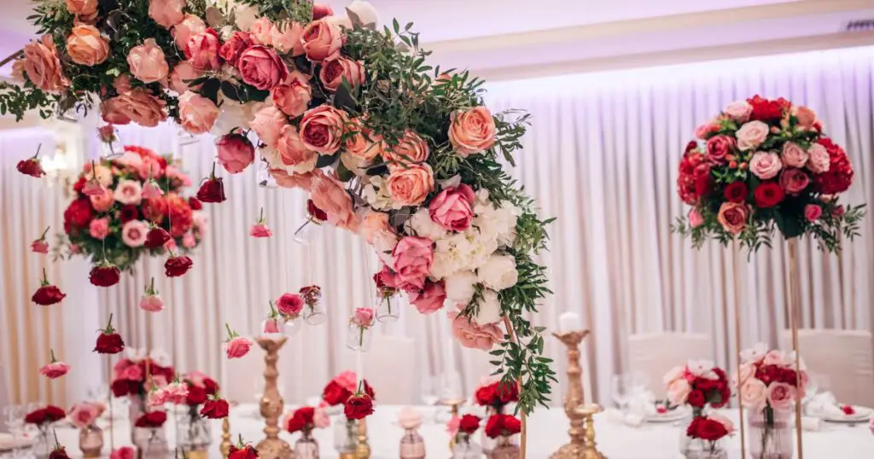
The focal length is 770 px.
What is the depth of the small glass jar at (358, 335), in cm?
193.3
